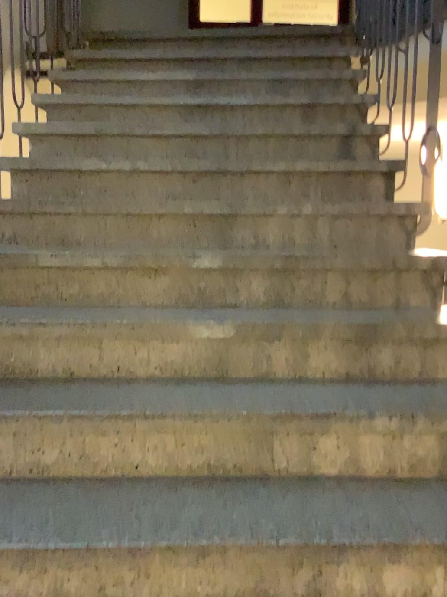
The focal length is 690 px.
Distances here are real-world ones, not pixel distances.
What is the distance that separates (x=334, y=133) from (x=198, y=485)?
75.6 inches

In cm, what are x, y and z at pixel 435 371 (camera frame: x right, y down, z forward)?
(58, 20, 190)

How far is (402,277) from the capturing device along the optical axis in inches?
85.9

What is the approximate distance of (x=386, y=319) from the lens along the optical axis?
1953mm

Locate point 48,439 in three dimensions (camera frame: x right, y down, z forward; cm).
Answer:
(-41, 33, 161)

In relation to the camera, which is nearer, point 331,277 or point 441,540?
point 441,540

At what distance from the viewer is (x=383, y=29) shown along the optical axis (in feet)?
10.6

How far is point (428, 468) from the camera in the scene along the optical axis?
65.0 inches

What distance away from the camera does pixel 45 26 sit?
3477 mm

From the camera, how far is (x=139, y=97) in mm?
3373

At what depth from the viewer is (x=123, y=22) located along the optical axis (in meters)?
4.65

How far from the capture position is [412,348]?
6.23 ft

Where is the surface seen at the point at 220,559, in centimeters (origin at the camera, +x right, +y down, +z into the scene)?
(-1, 52, 135)

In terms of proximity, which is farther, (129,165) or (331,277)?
(129,165)

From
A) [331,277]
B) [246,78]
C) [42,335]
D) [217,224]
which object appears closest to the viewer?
[42,335]

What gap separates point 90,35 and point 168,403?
3136mm

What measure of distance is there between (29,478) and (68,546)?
1.05 feet

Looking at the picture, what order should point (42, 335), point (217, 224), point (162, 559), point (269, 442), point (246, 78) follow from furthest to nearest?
1. point (246, 78)
2. point (217, 224)
3. point (42, 335)
4. point (269, 442)
5. point (162, 559)

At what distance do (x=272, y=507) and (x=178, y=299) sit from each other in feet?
2.73

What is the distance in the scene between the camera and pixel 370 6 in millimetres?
3343

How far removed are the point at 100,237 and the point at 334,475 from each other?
1.18 metres

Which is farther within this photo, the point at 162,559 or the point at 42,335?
the point at 42,335

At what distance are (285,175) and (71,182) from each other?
2.62 feet
